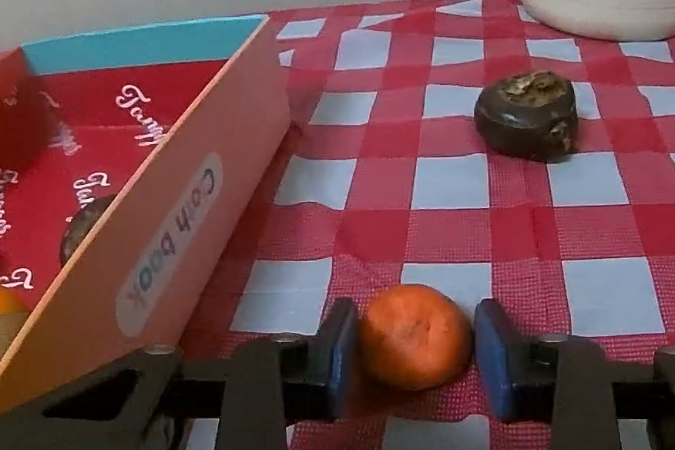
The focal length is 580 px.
- Adding atmospheric haze in post, where far objects fade toward gray, which of the dark fruit at pixel 523,113 or the tangerine at pixel 416,340 would keep more of its original color?
= the tangerine
- If both were the same real size, which would look smaller in the photo: the tangerine at pixel 416,340 or the dark fruit at pixel 523,113?
= the dark fruit
- With y measured upward from the image's bottom edge, is the y of the dark fruit at pixel 523,113 less than the y of the tangerine at pixel 416,340?
= no
- To touch the tangerine at pixel 416,340 and then the dark fruit at pixel 523,113, should the gripper travel to the right or left?
= right
- Would taping a card over the right half of the image leave the dark fruit at pixel 523,113 mostly uncovered?
= no
